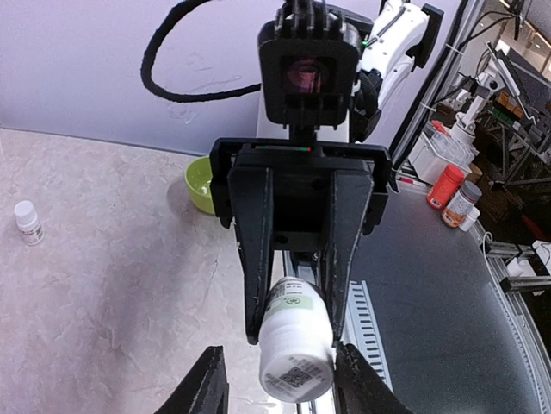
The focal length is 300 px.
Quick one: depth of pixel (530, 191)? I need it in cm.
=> 256.0 centimeters
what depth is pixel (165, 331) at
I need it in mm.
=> 315 millimeters
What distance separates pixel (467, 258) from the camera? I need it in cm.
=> 57.9 centimeters
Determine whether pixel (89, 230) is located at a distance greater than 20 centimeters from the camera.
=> yes
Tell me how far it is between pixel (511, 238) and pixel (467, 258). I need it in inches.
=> 90.5 inches
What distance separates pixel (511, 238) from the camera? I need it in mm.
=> 2145 millimeters
